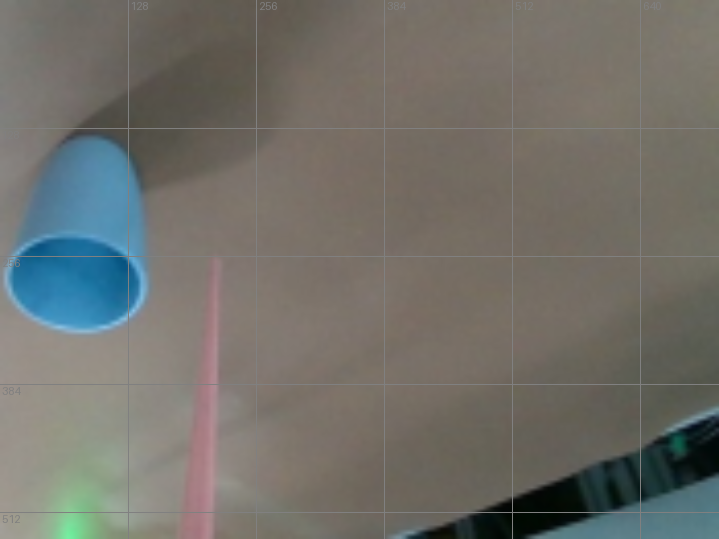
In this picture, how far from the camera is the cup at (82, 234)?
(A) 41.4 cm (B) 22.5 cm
(A) 41.4 cm
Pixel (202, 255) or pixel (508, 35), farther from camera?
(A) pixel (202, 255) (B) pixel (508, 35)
(A) pixel (202, 255)
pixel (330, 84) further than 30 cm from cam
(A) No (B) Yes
(B) Yes
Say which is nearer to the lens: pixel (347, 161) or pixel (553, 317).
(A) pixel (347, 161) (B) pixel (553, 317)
(A) pixel (347, 161)
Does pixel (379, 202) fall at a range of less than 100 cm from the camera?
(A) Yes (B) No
(A) Yes
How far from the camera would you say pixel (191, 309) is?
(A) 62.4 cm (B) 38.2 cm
(A) 62.4 cm
